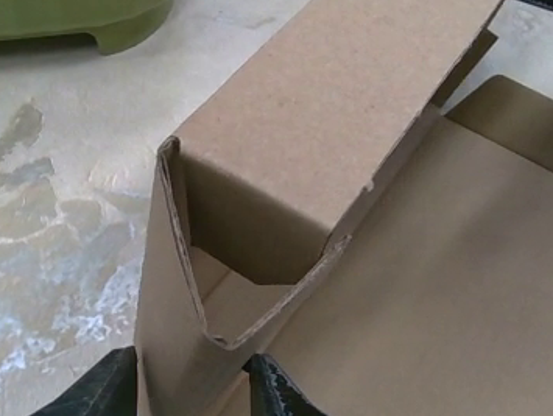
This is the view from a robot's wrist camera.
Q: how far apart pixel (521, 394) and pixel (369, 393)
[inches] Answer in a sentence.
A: As the crow flies, pixel (521, 394) to pixel (369, 393) is 2.4 inches.
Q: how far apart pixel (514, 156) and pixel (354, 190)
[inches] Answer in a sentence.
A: As the crow flies, pixel (514, 156) to pixel (354, 190) is 9.2 inches.
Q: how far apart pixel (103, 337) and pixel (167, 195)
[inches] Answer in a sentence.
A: As the crow flies, pixel (103, 337) to pixel (167, 195) is 4.9 inches.
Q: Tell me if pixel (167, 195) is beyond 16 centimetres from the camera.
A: Nope.
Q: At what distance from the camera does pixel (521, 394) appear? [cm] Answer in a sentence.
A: Pixel (521, 394) appears at a camera distance of 23.3 centimetres.
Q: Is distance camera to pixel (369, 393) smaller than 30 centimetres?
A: Yep.
